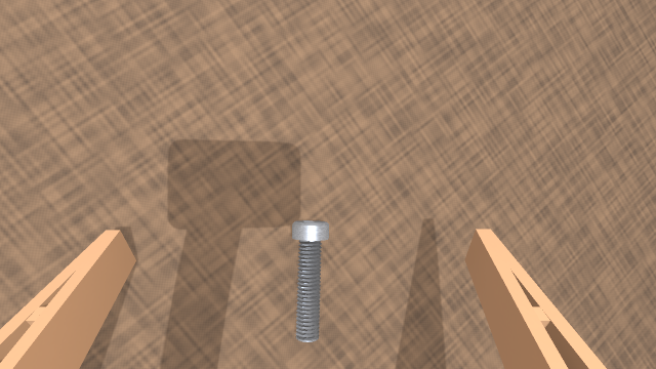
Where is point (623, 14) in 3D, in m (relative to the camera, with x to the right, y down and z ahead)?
(0.138, -0.079, 0.158)

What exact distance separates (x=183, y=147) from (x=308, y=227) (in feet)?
0.160

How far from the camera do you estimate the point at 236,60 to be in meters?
0.116

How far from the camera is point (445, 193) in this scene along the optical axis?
0.133 metres

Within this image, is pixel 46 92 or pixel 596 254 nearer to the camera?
pixel 46 92

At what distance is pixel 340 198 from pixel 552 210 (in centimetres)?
9.5

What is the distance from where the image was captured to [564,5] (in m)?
0.150

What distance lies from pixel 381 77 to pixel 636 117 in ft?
0.416

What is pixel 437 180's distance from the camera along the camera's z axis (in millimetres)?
133

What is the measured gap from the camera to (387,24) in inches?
5.11

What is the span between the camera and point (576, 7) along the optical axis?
15.1 cm

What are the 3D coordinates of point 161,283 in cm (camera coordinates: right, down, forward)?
(-5.4, 3.2, 10.9)

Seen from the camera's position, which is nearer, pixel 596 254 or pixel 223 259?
pixel 223 259

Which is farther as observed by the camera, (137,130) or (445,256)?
(445,256)

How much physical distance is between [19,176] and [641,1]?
10.30 inches

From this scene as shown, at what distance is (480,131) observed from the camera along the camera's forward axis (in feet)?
0.453

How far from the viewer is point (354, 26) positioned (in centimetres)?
12.7
